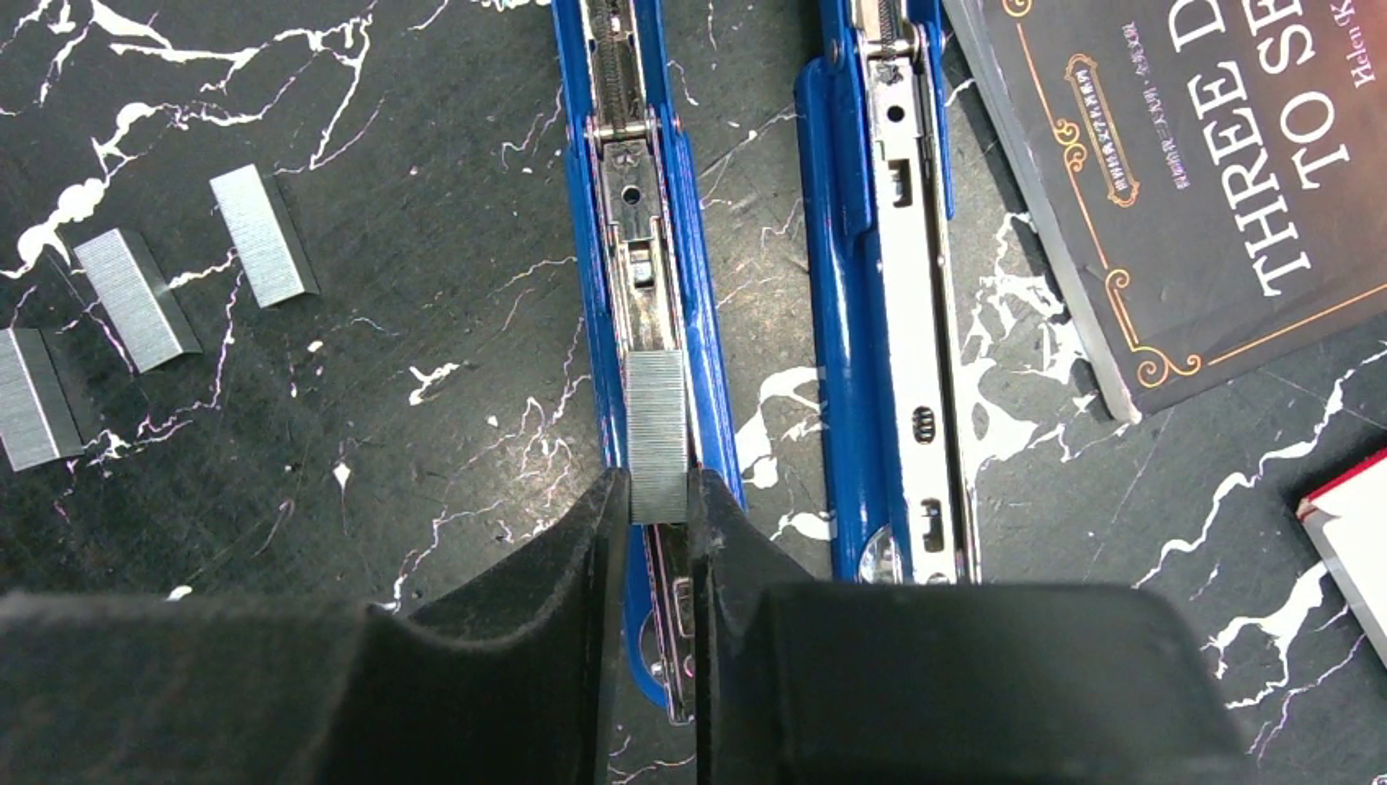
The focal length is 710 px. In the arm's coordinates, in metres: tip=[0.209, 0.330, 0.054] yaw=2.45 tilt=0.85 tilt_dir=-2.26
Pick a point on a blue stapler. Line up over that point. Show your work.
Blue stapler: at (892, 295)
Spot straight below the gripper: (658, 480)
Offset right in the picture ≈ 0.053 m
Offset up in the picture ≈ 0.041 m
Picture right, in the arm's axes = (cos(yaw), sin(yaw)) = (cos(2.45), sin(2.45)) = (-0.770, 0.638)
Picture up, in the arm's axes = (-sin(yaw), cos(yaw)) = (-0.638, -0.770)
Move = offset right × picture right + offset up × picture up = 0.053 × (-0.770, 0.638) + 0.041 × (-0.638, -0.770) = (-0.067, 0.002) m
New position = tip + move = (0.209, 0.330) + (-0.067, 0.002) = (0.142, 0.332) m
Distance to move = √((-0.067)² + 0.002²) = 0.067 m
Already lined up (within 0.02 m)? 0.067 ≥ 0.02, so no
